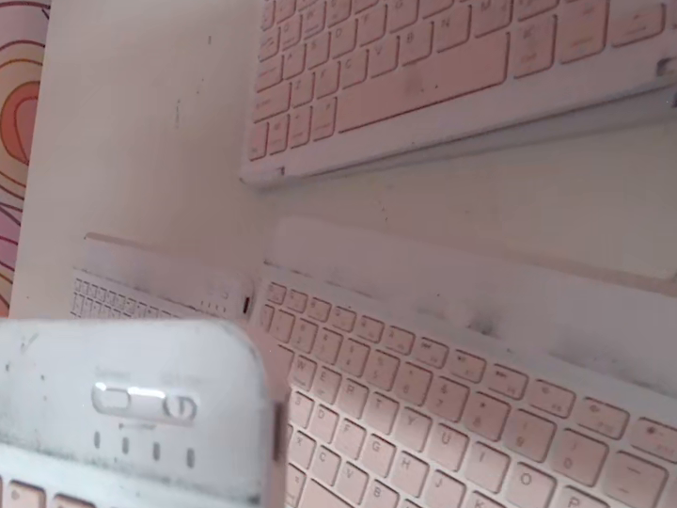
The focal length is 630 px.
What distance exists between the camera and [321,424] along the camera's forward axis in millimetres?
326

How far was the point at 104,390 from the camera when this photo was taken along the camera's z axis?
0.12m

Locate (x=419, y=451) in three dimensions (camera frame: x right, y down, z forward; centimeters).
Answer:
(3.3, 8.0, 28.9)

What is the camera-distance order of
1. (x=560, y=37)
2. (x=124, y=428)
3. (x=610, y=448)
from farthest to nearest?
(x=560, y=37) → (x=610, y=448) → (x=124, y=428)

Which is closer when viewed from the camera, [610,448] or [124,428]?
[124,428]

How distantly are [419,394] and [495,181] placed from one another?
0.09 m

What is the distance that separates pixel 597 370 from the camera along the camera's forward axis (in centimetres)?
25.4

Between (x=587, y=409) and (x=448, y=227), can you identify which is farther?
(x=448, y=227)

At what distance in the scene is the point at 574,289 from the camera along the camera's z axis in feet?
0.87

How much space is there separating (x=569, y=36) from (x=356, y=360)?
14.6 centimetres

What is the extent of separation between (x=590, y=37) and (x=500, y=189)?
55 millimetres

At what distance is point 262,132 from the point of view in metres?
0.39

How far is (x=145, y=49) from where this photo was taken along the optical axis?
20.57 inches

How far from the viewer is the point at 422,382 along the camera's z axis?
11.63 inches

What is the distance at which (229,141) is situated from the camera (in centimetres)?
42.6

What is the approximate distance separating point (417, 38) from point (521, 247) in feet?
0.35

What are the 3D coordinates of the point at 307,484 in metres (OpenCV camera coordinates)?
(-0.016, 0.109, 0.323)

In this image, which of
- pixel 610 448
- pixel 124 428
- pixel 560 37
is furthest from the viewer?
pixel 560 37

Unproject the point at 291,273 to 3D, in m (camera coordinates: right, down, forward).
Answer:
(-0.028, 0.010, 0.363)

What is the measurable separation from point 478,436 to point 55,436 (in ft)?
0.64

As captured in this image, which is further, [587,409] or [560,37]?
[560,37]

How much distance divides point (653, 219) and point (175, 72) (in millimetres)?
342

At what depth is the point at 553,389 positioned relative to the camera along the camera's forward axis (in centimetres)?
26.1
